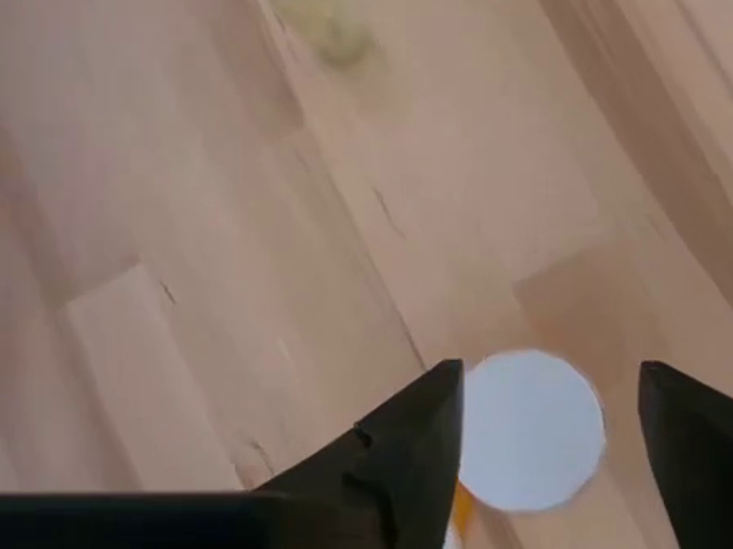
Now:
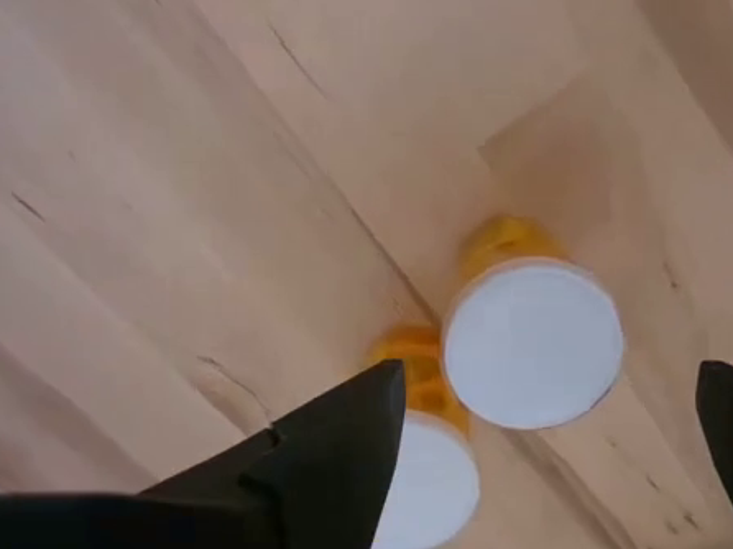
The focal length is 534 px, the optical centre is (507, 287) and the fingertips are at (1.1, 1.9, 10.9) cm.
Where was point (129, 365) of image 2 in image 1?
[189, 438]
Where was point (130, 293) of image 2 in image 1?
[214, 374]
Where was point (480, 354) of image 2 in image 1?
[493, 435]
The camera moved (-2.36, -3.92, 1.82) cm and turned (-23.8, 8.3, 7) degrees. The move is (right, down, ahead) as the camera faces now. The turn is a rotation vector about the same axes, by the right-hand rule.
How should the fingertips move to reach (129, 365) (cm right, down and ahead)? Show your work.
Match in image 1: (189, 438)
Lens distortion: small
With the camera's turn undone = (189, 438) rotated by (23.8, -8.3, -7) degrees = (101, 260)
Parallax in y = 260 − 365 = -105 px
Pixels from centre = 260 − 287 = -27 px
Depth = (focal length × move down − pixels from centre × move ahead) / parallax = (534 × (-3.92) − (-27) × 1.82) / (-105) = (-2093.28 − (-49.14)) / (-105) = -2044.14 / (-105) = 19.5 cm
Right of the camera ≈ -14.0 cm
Down from the camera ≈ 2.9 cm
From the fingertips = (right, down, depth) − fingertips = (-14.0, 2.9, 19.5) − (1.1, 1.9, 10.9) = (-15.1, 1.0, 8.6) cm
Would closing now pinch that exact spot? no
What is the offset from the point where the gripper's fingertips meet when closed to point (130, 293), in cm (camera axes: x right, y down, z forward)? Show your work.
Match in image 1: (214, 374)
Lens distortion: small
With the camera's turn undone = (214, 374) rotated by (23.8, -8.3, -7) degrees = (102, 191)
Parallax in y = 191 − 293 = -102 px
Pixels from centre = 191 − 287 = -96 px
Depth = (focal length × move down − pixels from centre × move ahead) / parallax = (534 × (-3.92) − (-96) × 1.82) / (-102) = (-2093.28 − (-174.72)) / (-102) = -1918.56 / (-102) = 18.8 cm
Right of the camera = (x − centre x) × depth / focal length = (130 − 507) × 18.8 / 534 = -13.3 cm
Down from the camera = (y − centre y) × depth / focal length = (293 − 287) × 18.8 / 534 = 0.2 cm
From the fingertips = (right, down, depth) − fingertips = (-13.3, 0.2, 18.8) − (1.1, 1.9, 10.9) = (-14.4, -1.7, 7.9) cm
Would closing now pinch that exact spot? no
